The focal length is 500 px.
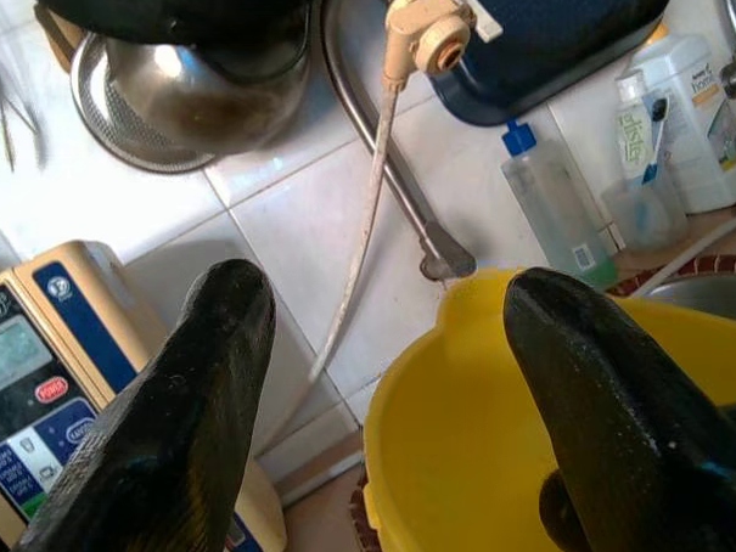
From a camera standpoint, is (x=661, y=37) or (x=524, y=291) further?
(x=661, y=37)

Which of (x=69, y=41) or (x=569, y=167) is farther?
(x=569, y=167)

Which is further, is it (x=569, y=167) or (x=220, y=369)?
(x=569, y=167)

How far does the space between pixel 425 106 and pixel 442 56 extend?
0.214m

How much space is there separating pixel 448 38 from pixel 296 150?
23.2 centimetres

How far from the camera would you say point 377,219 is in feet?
1.791

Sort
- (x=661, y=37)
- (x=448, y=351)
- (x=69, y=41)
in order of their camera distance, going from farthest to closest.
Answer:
(x=661, y=37) → (x=69, y=41) → (x=448, y=351)

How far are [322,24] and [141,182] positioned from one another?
245mm

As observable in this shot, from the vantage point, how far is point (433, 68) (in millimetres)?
366

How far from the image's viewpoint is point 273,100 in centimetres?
43.8

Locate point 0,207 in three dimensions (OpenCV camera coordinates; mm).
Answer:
(-361, -68, 479)

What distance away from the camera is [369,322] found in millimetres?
545

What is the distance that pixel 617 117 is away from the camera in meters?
0.583

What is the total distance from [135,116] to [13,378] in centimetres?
25.9

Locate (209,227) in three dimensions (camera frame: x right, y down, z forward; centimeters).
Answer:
(-16.5, -5.0, 51.3)

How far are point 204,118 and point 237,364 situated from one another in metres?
0.400

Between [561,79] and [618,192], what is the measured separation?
147 mm

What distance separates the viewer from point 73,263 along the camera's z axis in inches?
12.90

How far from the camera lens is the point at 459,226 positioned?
569 mm

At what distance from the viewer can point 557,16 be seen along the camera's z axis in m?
0.514

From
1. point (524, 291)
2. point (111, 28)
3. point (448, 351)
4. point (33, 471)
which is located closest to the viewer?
point (524, 291)

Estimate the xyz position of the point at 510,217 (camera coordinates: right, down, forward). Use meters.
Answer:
(0.169, -0.070, 0.583)

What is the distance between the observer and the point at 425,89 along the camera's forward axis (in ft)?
1.865
